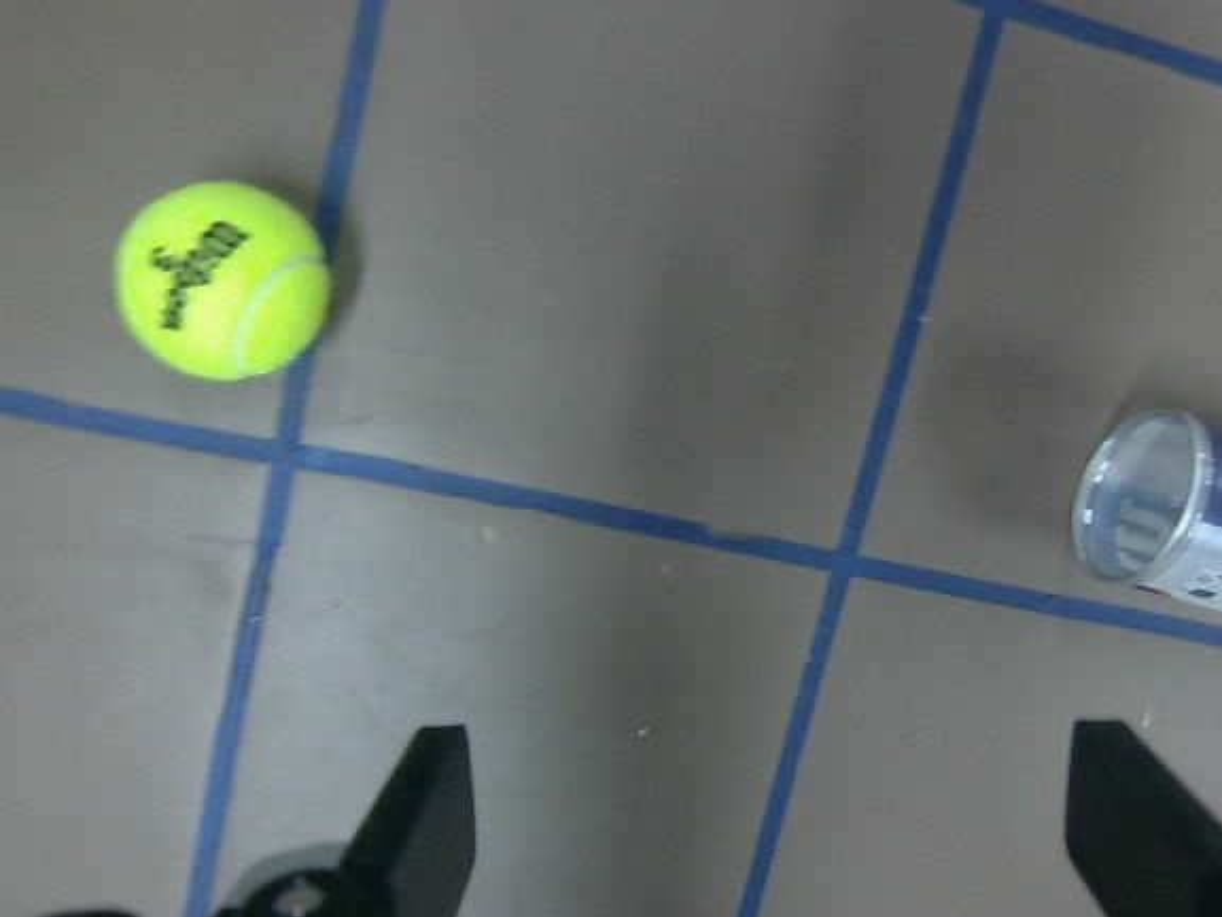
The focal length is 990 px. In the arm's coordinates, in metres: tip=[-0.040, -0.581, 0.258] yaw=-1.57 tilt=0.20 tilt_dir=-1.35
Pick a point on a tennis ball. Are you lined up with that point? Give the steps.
Tennis ball: at (219, 266)
Spot straight below the gripper: (617, 499)
Offset right in the image: about -0.132 m
Offset up in the image: about 0.091 m
Image right, in the arm's axes = (cos(yaw), sin(yaw)) = (cos(-1.57), sin(-1.57)) = (0.001, -1.000)
Image up, in the arm's axes = (-sin(yaw), cos(yaw)) = (1.000, 0.001)
Move = offset right * image right + offset up * image up = -0.132 * (0.001, -1.000) + 0.091 * (1.000, 0.001) = (0.091, 0.132) m
Goal = tip + move = (-0.040, -0.581) + (0.091, 0.132) = (0.051, -0.449) m
Length of the move = sqrt(0.091^2 + 0.132^2) = 0.160 m
Lined up (within 0.02 m)? 0.160 >= 0.02, so no
